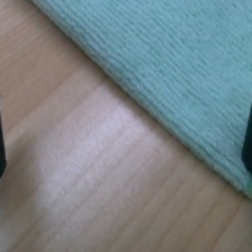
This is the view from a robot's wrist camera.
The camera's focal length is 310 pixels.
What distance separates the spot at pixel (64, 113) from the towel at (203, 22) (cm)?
About 6.3 centimetres.

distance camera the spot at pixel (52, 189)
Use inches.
About 4.1 inches.

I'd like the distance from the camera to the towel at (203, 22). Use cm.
About 11.9 centimetres.

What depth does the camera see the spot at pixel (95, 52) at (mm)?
About 121 millimetres.

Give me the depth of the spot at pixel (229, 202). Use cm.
About 10.4 centimetres.

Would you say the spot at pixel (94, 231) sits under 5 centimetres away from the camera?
Nope.

